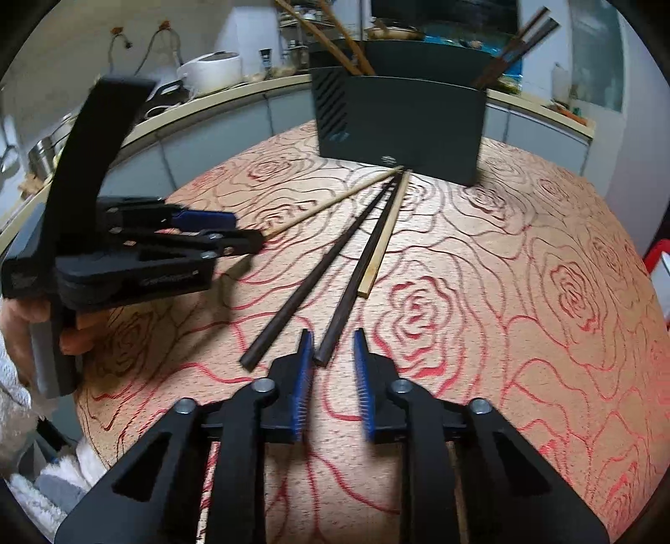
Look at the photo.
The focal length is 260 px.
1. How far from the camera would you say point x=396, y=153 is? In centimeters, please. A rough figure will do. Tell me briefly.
Point x=396, y=153 appears at a camera distance of 27 cm.
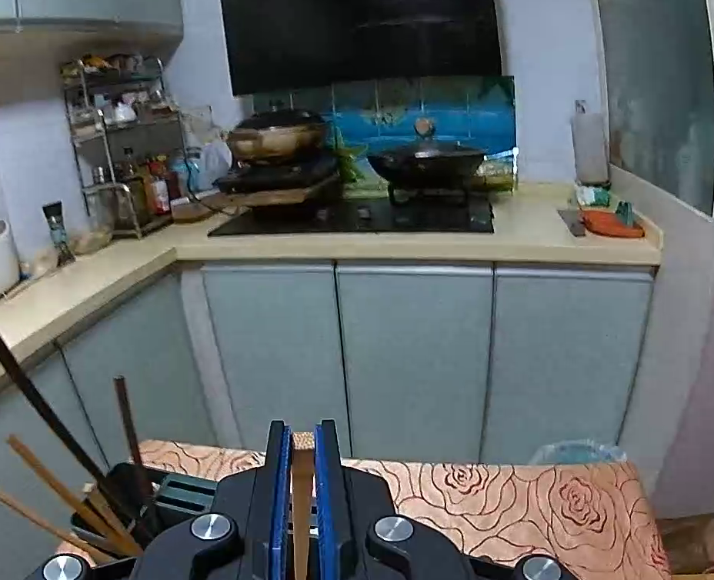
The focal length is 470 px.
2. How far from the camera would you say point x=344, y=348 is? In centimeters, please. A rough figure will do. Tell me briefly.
Point x=344, y=348 appears at a camera distance of 118 cm.
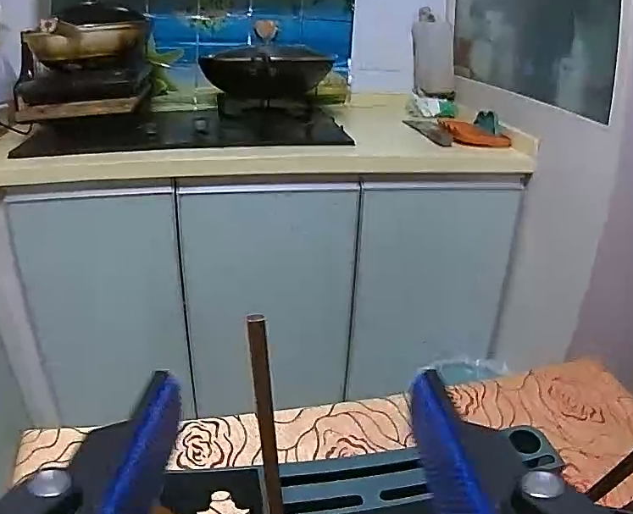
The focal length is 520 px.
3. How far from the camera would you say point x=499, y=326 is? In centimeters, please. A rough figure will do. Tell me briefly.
Point x=499, y=326 appears at a camera distance of 124 cm.
